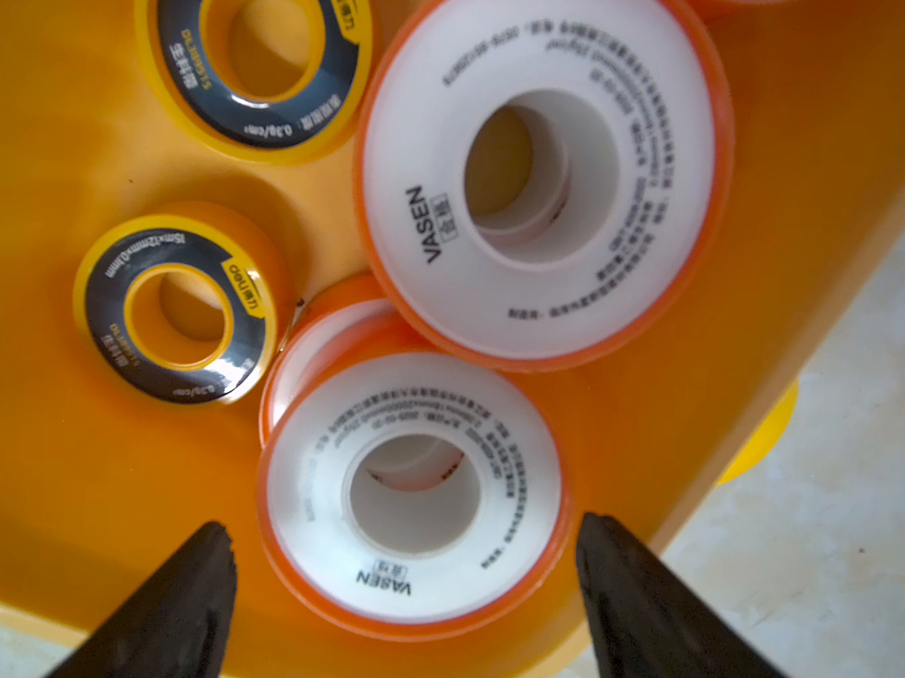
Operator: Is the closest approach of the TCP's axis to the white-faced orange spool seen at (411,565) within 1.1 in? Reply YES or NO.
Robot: YES
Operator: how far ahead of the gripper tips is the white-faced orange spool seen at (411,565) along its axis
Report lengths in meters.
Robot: 0.007
